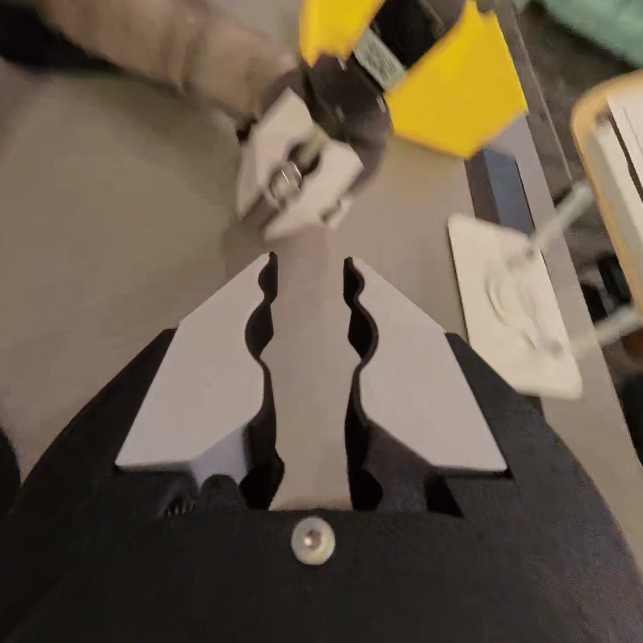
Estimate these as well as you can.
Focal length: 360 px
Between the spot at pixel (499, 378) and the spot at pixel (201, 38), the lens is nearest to the spot at pixel (499, 378).
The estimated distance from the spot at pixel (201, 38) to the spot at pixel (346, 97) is 15.0 cm.
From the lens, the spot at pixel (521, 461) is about 6.7 cm away.
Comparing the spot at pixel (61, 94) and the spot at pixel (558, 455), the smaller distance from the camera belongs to the spot at pixel (558, 455).
